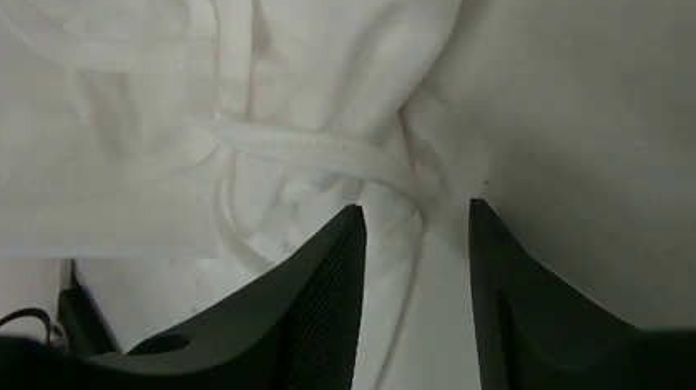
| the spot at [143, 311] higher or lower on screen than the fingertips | lower |
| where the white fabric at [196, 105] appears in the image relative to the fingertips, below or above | above |
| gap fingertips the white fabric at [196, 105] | 7.9 cm |
